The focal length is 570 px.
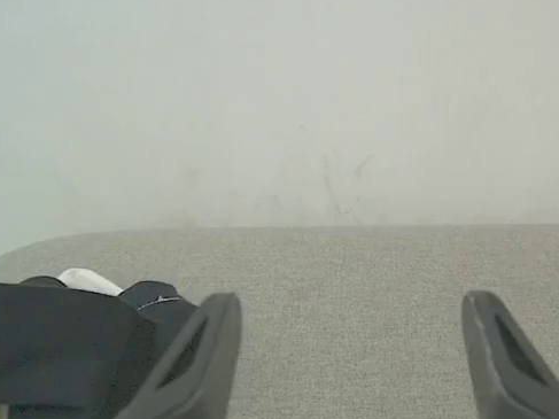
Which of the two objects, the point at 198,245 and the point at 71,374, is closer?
the point at 71,374

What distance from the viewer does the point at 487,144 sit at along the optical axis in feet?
1.853

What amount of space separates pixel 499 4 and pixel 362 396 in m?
0.385

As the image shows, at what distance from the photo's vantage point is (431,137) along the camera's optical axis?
1.870 feet

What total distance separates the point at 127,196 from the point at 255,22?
23.9cm

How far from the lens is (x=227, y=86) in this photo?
0.570 metres

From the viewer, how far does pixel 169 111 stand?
590 mm

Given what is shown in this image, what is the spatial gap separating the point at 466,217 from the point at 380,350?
0.338 m

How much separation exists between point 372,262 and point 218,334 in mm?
323

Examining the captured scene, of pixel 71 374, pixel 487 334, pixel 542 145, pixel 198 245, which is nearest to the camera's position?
pixel 487 334

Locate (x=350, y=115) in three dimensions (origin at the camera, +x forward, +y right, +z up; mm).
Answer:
(569, 70, 93)

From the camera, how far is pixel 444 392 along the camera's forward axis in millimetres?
280

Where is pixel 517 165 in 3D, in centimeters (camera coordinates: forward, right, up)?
(57.3, 24.9, 4.6)

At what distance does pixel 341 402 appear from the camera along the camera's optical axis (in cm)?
28.5

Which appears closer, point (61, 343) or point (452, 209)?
point (61, 343)

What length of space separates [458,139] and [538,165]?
94 millimetres

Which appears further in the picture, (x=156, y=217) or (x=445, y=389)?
(x=156, y=217)

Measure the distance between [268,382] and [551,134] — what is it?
41.1cm

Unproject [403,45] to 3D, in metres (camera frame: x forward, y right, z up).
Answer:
(0.526, 0.115, 0.153)

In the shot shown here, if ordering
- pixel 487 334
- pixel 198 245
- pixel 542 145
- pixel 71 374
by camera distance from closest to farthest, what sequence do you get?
1. pixel 487 334
2. pixel 71 374
3. pixel 198 245
4. pixel 542 145

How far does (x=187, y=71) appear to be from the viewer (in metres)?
0.566

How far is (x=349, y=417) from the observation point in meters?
0.276

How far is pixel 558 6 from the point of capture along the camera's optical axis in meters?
0.490
